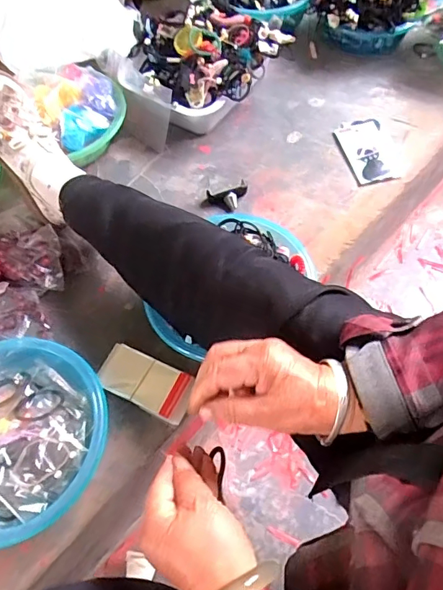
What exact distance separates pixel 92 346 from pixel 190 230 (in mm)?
249

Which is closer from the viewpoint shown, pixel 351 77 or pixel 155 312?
pixel 155 312

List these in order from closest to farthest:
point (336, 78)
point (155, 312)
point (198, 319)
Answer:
point (198, 319) < point (155, 312) < point (336, 78)

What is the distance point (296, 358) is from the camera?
0.370 meters

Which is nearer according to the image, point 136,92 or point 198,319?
point 198,319

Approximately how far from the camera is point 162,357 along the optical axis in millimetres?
674

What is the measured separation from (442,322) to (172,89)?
611 millimetres

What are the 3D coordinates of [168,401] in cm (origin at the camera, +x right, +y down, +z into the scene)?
(-6.8, 13.8, 61.3)

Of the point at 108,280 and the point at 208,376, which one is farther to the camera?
the point at 108,280

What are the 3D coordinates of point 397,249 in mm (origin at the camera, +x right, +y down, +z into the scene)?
(357, -92, 935)

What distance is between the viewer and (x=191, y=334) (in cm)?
55.8

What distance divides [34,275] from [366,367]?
507 mm

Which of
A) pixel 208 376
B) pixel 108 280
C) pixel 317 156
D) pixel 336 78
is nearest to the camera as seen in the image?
pixel 208 376

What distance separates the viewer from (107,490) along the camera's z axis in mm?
568

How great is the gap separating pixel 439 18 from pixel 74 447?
93.9 cm

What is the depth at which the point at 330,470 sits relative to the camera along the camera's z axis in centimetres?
38.9

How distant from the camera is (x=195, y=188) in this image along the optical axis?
2.629 feet

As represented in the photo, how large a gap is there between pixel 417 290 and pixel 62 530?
708mm

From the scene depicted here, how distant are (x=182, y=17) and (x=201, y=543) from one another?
2.745 feet

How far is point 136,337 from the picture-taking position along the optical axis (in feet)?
2.249

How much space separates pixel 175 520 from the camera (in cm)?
33.2

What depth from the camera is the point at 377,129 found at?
837 mm

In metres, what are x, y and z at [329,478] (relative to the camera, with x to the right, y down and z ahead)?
(0.090, 0.151, 0.386)
